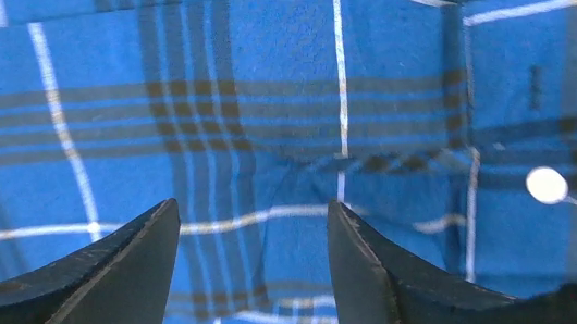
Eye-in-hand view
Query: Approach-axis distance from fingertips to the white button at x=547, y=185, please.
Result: Roughly 1.9 centimeters ahead of the tips.
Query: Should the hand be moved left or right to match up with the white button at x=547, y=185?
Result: Pretty sure it's right.
